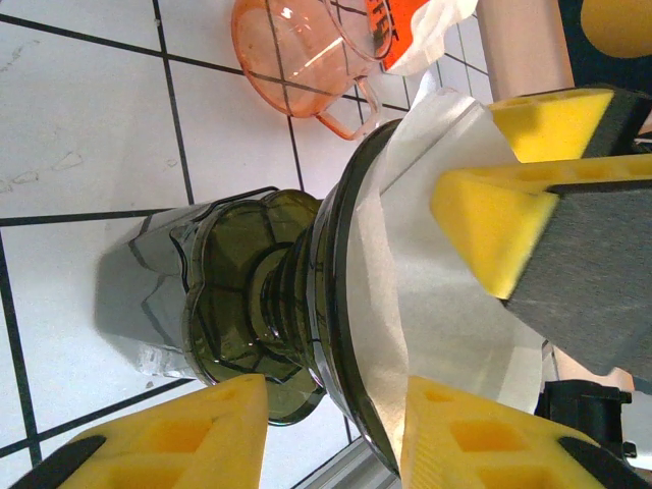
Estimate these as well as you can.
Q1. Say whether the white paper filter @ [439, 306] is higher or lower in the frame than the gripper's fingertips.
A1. higher

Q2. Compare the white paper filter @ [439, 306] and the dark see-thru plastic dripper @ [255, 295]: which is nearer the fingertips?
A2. white paper filter

